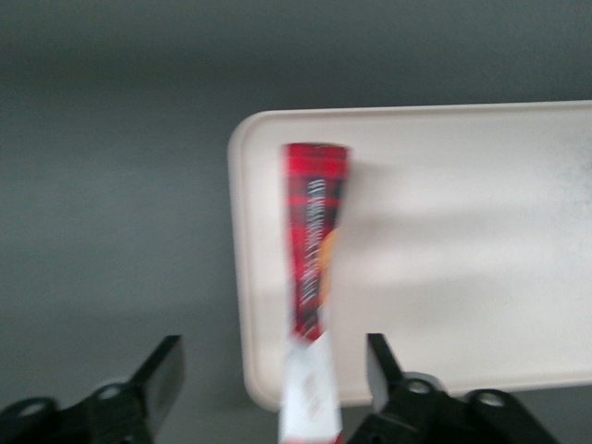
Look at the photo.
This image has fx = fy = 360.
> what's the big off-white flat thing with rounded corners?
a tray
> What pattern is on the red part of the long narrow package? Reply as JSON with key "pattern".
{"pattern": "plaid"}
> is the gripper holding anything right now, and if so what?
nothing, jaws are open
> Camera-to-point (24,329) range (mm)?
318 mm
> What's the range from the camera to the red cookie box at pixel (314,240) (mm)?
293 mm
